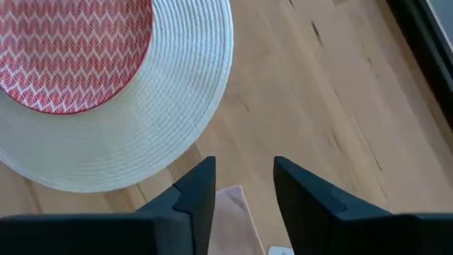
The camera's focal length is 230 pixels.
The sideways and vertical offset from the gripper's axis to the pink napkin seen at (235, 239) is 1 mm to the left and 164 mm down.
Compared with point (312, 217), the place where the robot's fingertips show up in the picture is higher.
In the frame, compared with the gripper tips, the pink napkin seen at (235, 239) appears lower.
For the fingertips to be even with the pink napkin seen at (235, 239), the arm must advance 113 mm.
